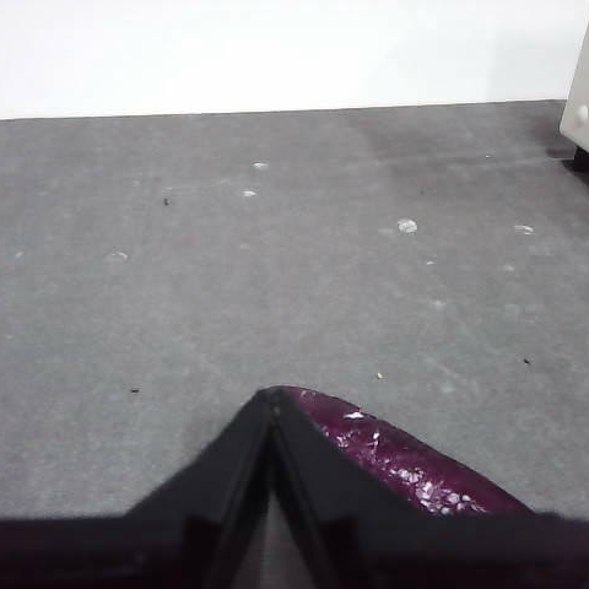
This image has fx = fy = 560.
From the hand's current position, the eggplant at pixel (394, 458) is to the right.
The eggplant at pixel (394, 458) appears at a camera distance of 21 cm.
Seen from the hand camera, aiming at the eggplant at pixel (394, 458) calls for a shift down.
